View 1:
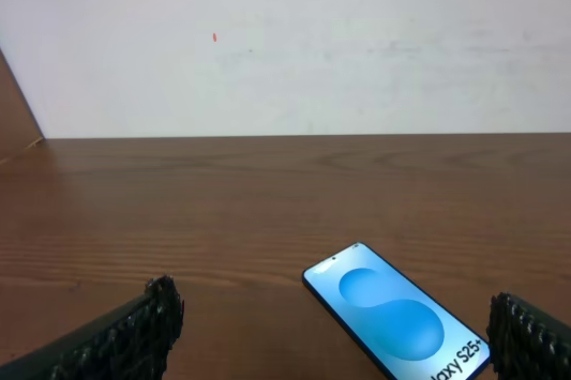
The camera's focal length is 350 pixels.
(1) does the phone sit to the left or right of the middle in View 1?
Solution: Right
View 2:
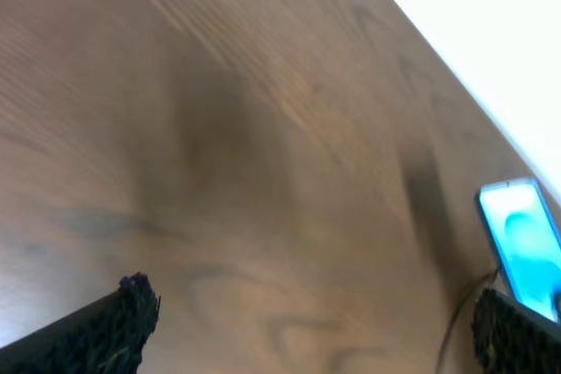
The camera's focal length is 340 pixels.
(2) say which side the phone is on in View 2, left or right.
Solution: Right
